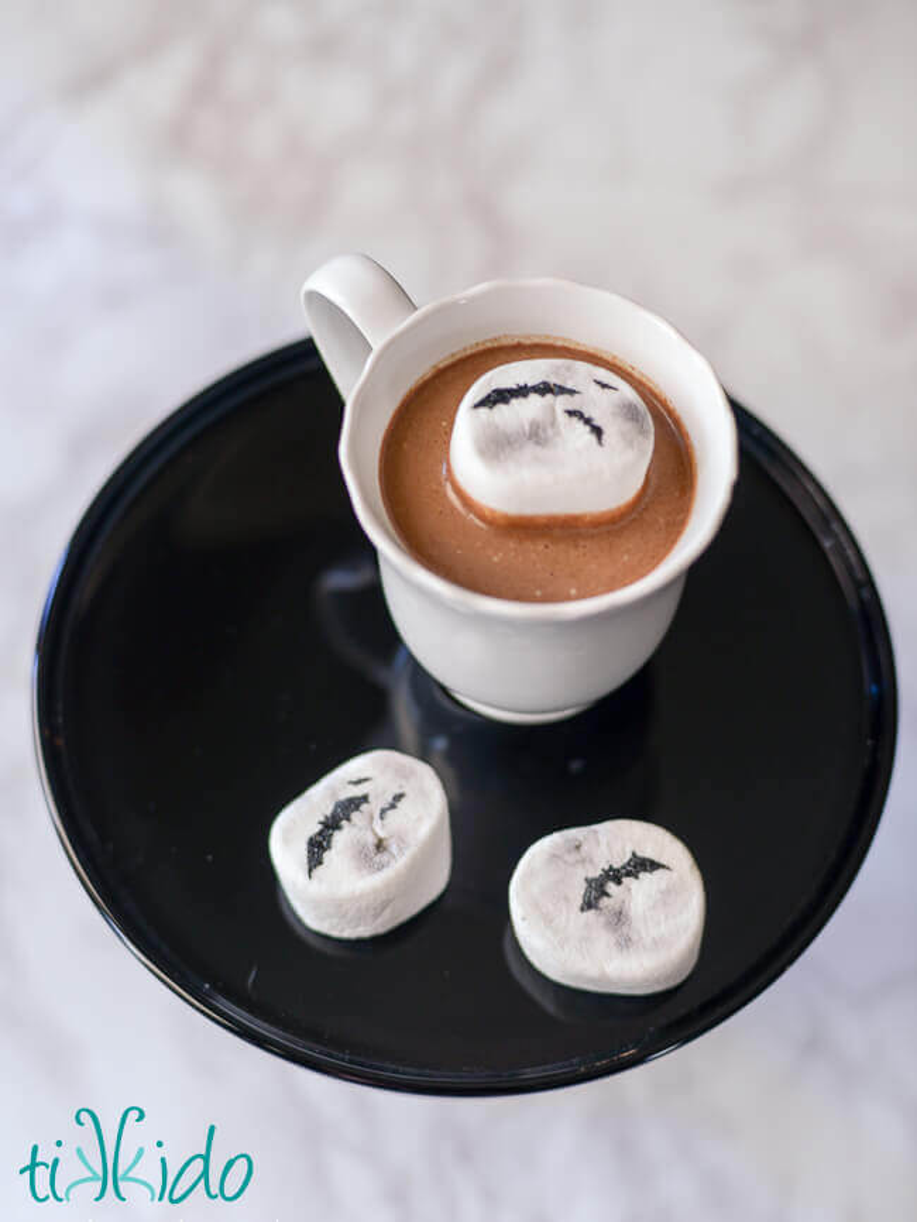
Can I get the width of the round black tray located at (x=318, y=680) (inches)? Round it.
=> The round black tray located at (x=318, y=680) is approximately 8in in width.
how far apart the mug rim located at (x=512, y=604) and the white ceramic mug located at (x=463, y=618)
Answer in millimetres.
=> As the crow flies, the mug rim located at (x=512, y=604) to the white ceramic mug located at (x=463, y=618) is 17mm.
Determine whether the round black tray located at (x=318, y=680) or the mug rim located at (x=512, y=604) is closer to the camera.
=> The nearer to the camera, of the round black tray located at (x=318, y=680) and the mug rim located at (x=512, y=604), is the mug rim.
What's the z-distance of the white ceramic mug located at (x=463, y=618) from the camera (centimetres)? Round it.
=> The white ceramic mug located at (x=463, y=618) has a depth from the camera of 47cm.
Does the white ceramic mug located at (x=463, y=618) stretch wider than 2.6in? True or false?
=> true
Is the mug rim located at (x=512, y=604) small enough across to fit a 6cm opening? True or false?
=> false
